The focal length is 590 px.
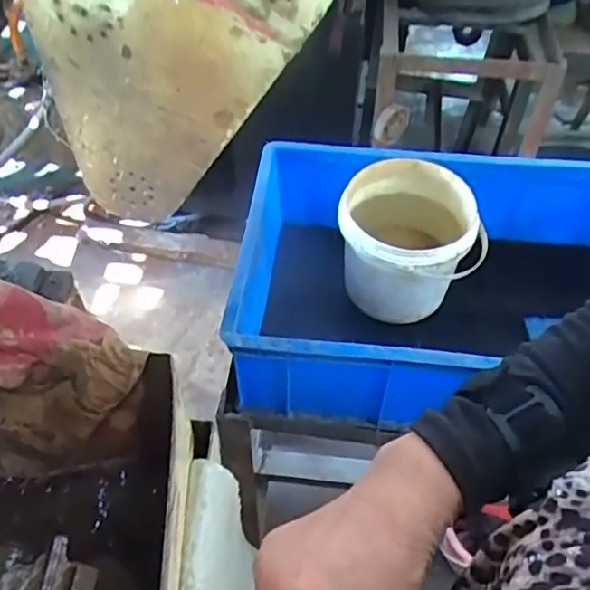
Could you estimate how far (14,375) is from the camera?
47.3 centimetres

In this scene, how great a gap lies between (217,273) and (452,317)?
0.968 meters

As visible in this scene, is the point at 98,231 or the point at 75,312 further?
the point at 98,231

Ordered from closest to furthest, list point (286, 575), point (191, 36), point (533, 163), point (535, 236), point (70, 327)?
point (286, 575) → point (70, 327) → point (533, 163) → point (535, 236) → point (191, 36)

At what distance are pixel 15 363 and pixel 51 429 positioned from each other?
0.080m

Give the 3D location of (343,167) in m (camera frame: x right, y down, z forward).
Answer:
(0.064, -0.167, 0.783)

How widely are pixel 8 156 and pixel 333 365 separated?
5.583 ft

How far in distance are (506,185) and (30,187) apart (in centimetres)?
172.1

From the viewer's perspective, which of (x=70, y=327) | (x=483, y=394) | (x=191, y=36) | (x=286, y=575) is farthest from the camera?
(x=191, y=36)

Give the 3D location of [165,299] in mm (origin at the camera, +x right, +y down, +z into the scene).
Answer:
(-353, 14, 1614)

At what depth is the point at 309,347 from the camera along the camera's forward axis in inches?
22.57

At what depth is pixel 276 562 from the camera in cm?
28.6

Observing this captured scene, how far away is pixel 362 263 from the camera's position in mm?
696

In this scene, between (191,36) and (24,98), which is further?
(24,98)

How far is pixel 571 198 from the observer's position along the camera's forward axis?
796mm

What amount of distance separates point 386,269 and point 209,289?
104.5 cm

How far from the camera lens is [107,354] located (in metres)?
0.453

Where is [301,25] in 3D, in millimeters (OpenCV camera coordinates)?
(12, -484, 1067)

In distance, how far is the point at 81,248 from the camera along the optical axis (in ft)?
5.628

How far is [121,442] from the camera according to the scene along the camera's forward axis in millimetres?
537

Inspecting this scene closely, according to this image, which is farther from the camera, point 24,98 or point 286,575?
point 24,98

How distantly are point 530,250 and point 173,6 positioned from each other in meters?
0.766

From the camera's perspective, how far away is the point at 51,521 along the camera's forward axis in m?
0.582
